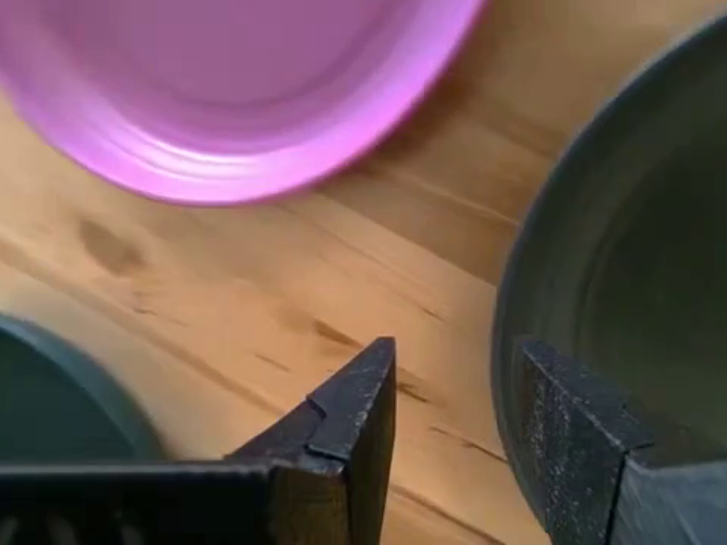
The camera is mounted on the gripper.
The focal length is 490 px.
distance from fingertips to the purple plate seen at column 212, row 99 (inches): 5.2
